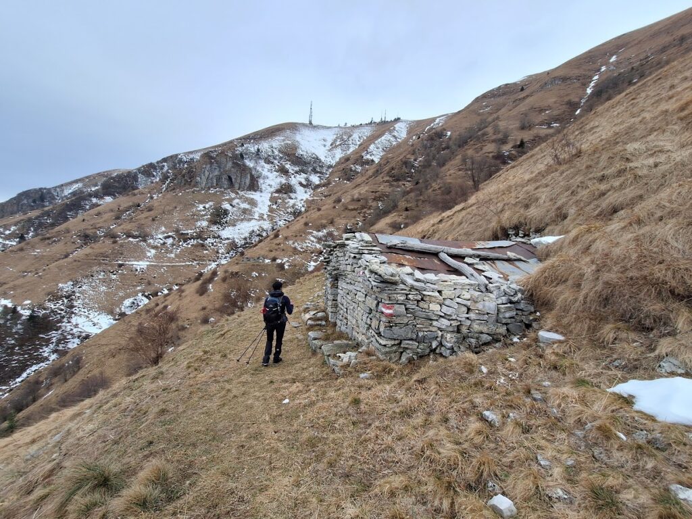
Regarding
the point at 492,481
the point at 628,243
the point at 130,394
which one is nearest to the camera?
the point at 492,481

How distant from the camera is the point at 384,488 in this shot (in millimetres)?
3635

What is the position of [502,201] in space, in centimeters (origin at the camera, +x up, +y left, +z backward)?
(291, -788, -1429)

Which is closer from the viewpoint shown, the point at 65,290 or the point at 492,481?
the point at 492,481

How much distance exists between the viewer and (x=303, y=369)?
25.8 ft

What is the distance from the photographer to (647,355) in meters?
4.46

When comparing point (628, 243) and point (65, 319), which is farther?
point (65, 319)

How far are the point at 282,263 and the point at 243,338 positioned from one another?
2540cm

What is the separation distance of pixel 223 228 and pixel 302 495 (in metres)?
66.8

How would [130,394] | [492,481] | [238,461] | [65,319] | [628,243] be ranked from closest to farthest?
[492,481]
[238,461]
[628,243]
[130,394]
[65,319]

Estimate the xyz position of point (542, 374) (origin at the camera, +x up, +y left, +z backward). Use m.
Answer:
(-2.04, -3.47, -5.02)

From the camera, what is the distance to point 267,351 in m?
8.44

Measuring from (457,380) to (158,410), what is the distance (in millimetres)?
7100

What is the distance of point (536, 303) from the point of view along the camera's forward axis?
6.90m

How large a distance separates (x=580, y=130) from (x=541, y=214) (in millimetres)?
12517

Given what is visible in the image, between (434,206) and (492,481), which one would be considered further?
(434,206)

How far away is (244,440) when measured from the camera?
5281mm

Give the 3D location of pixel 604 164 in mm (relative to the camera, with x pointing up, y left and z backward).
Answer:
(3547, -9656, -10602)

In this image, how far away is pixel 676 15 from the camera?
59750 millimetres

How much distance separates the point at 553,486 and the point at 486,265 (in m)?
5.95

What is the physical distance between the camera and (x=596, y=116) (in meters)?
19.3

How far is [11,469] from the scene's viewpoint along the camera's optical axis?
7.30m

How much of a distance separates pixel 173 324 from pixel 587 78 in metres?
79.1
